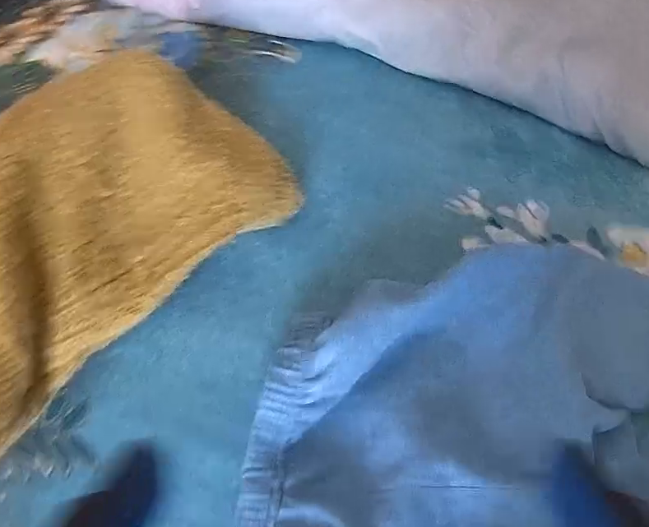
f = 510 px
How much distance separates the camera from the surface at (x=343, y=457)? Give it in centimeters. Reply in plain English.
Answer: It's about 28.0 centimetres away.
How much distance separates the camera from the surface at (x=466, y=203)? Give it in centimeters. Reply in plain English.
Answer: It's about 37.7 centimetres away.
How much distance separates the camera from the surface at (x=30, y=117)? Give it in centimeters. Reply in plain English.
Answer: It's about 28.1 centimetres away.
